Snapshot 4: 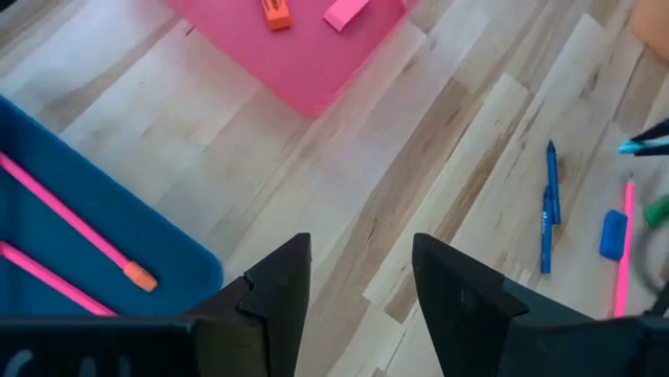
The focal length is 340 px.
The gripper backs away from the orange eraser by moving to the right.
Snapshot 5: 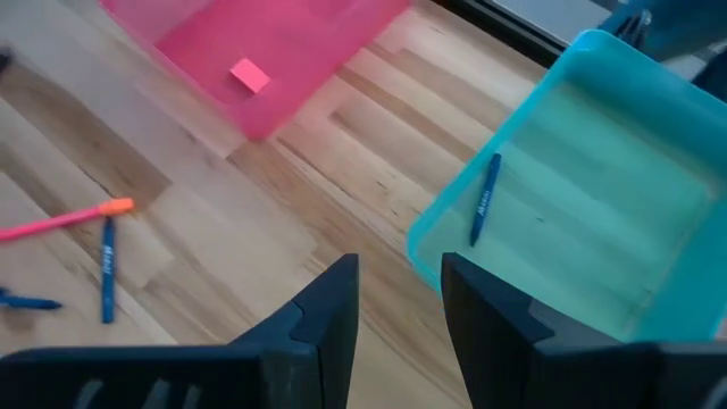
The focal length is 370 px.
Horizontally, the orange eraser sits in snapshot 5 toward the left.
